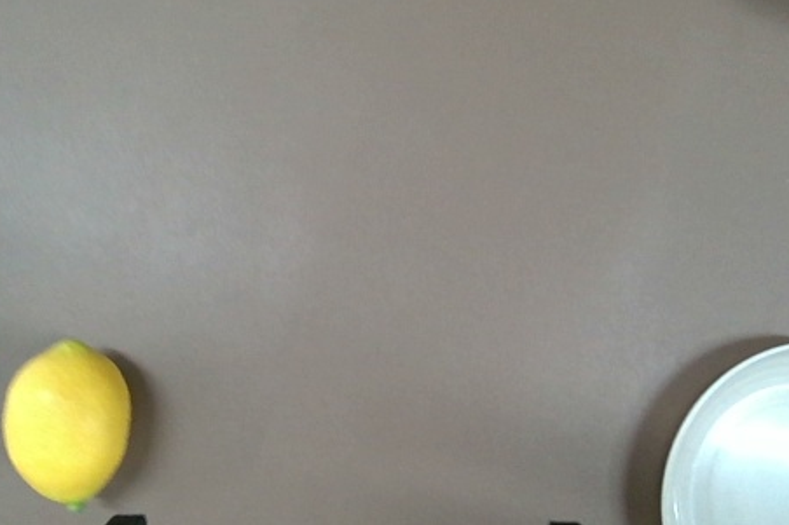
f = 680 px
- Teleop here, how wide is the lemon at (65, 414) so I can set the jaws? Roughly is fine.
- That'd be about 7 centimetres.
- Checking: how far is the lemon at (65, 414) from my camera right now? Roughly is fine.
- Around 36 centimetres.
